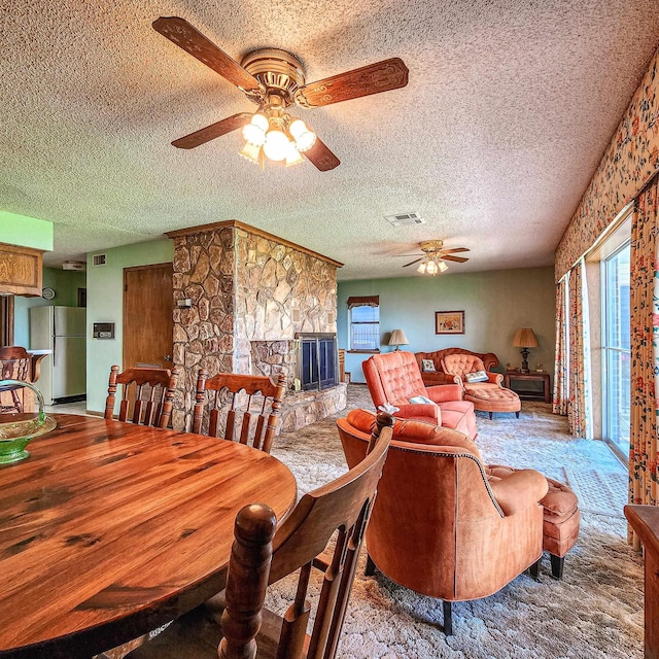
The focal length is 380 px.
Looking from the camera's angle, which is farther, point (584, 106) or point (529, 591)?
point (584, 106)

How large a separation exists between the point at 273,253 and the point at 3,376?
3052 millimetres

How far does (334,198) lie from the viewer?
3.54 m

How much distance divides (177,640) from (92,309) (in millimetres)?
5689

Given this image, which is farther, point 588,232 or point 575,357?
point 575,357

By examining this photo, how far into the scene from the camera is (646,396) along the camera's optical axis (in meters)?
2.01

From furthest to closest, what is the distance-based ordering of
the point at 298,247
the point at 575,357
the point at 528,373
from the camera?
the point at 528,373 > the point at 298,247 > the point at 575,357

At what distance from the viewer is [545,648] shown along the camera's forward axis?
146 cm

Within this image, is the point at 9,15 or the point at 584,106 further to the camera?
the point at 584,106

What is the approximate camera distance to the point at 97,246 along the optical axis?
17.4 ft

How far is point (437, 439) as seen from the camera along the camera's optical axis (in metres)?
1.52

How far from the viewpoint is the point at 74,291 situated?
24.6 ft

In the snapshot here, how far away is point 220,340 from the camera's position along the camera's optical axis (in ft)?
14.2

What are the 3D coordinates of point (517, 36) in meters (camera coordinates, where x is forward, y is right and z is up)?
(1.60, 0.79, 1.24)

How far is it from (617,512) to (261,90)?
3.34m

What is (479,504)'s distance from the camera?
1.48 m

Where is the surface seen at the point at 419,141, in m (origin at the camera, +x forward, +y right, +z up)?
(2.49, 0.59, 1.24)

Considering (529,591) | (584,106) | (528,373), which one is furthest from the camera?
(528,373)

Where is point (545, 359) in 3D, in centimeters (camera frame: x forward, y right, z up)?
(733, 417, -59)

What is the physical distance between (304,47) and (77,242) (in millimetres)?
4736

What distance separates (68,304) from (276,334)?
5.05 meters

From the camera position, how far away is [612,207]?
2609 mm

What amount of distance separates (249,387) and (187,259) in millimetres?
3211
